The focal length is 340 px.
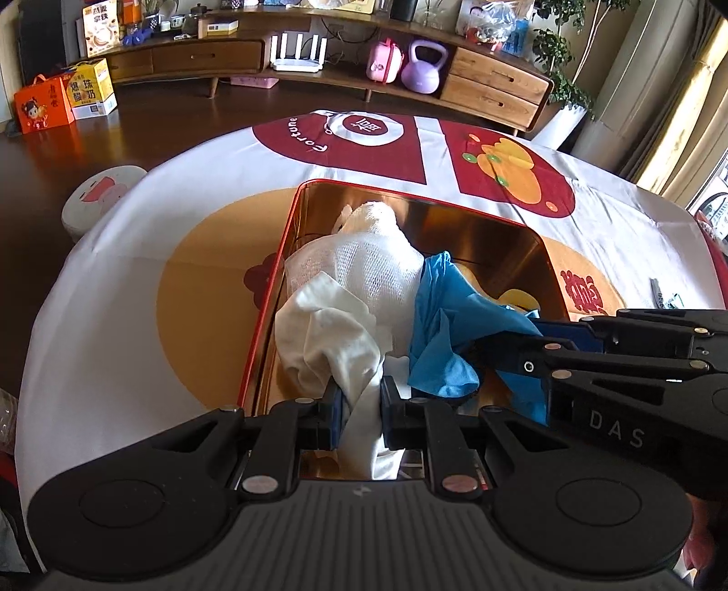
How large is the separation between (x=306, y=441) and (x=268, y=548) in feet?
0.164

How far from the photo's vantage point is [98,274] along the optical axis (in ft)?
0.695

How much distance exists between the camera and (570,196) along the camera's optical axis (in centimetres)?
41.8

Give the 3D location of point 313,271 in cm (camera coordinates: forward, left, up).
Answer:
(17.4, 2.4, 1.6)

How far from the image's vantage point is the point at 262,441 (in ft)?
0.241

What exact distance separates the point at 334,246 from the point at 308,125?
27.6 centimetres

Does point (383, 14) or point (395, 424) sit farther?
point (383, 14)

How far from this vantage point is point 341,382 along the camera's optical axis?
130mm

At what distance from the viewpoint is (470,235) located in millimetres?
250

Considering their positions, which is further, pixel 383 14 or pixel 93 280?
pixel 383 14

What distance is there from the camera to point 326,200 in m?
0.229

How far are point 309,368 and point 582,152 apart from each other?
6.886 ft

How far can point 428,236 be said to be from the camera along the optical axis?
0.255 meters

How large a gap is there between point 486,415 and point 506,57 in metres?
1.805

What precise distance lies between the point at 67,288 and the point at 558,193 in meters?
0.579

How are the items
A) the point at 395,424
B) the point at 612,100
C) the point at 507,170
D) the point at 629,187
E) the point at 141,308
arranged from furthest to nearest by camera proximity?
the point at 612,100 → the point at 629,187 → the point at 507,170 → the point at 141,308 → the point at 395,424

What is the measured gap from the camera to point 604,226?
0.398 meters

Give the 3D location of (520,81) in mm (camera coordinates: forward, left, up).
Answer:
(1228, -757, 1047)

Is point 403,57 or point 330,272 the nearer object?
point 330,272

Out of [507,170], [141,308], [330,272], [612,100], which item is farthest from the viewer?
[612,100]

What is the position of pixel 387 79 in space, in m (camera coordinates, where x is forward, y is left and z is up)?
(1.318, -0.126, 1.024)

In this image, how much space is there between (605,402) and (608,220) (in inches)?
19.11

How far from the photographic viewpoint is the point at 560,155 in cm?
50.8
